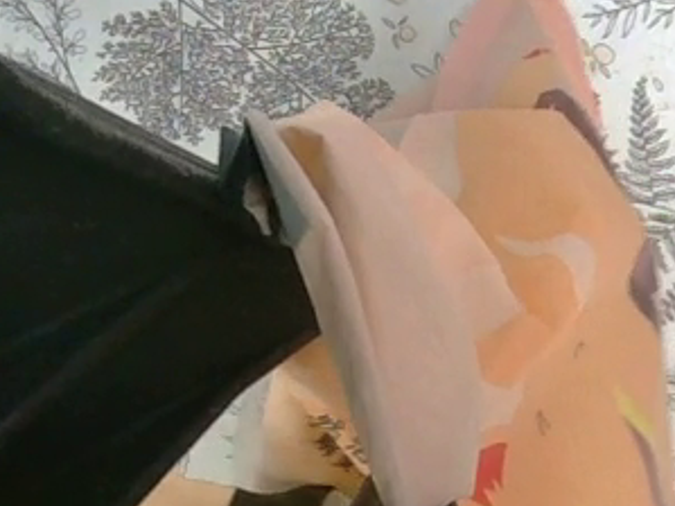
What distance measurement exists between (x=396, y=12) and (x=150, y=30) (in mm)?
86

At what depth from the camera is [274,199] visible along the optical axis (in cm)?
13.0

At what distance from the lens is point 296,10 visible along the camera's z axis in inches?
13.92

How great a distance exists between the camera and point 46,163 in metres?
0.109

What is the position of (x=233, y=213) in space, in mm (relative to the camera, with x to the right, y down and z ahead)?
(-13, -5, 131)

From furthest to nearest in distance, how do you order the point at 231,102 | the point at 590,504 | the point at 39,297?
the point at 231,102 → the point at 590,504 → the point at 39,297

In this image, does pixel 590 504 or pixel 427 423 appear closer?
pixel 427 423

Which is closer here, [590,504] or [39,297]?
[39,297]

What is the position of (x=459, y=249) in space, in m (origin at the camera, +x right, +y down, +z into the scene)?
(0.019, 0.000, 0.149)

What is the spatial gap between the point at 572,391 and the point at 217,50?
0.229m

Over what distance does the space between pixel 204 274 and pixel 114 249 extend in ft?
0.050

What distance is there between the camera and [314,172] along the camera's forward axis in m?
0.129

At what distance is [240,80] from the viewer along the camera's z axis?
13.93 inches

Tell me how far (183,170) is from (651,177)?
0.260 m

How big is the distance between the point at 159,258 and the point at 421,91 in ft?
0.701

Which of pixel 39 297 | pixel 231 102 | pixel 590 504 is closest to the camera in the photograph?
pixel 39 297

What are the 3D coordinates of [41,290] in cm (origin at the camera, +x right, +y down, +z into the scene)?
(-3.4, 0.5, 11.5)

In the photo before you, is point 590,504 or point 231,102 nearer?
point 590,504

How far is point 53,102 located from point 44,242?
1.7 cm

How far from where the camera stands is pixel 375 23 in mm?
352

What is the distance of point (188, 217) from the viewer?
127 mm

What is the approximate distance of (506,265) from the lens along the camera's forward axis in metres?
0.160

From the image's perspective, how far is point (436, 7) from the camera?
35.1 cm
